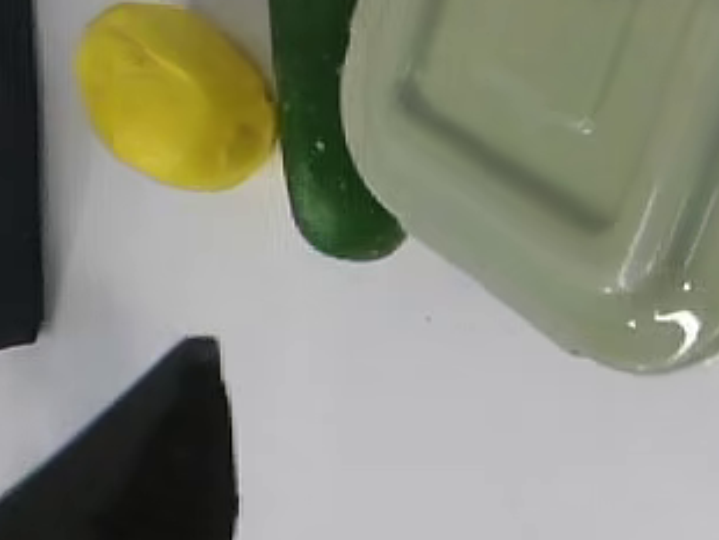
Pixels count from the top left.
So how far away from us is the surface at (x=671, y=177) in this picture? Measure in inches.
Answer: approximately 6.7 inches
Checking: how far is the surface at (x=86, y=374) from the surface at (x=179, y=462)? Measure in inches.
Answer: approximately 13.9 inches
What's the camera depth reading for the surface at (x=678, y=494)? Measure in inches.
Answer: approximately 9.8 inches
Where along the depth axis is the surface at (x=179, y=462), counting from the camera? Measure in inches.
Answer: approximately 4.1 inches
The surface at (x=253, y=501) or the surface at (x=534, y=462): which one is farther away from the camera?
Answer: the surface at (x=253, y=501)
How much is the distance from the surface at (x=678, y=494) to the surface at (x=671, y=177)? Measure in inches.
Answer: approximately 4.1 inches
